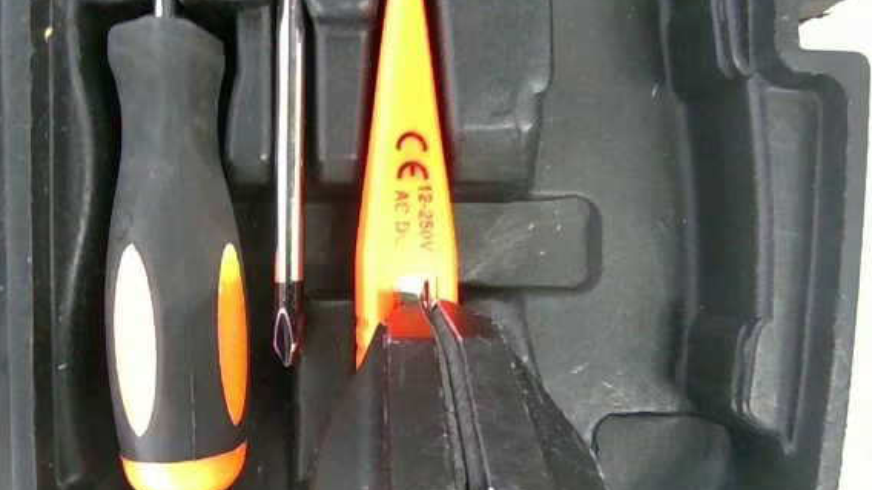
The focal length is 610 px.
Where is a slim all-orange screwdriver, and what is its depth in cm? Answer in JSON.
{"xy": [410, 182], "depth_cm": 10.3}
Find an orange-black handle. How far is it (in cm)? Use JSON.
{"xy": [172, 334], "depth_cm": 9.6}
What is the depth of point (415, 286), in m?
0.10
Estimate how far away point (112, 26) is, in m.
0.10
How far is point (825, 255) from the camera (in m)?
0.10
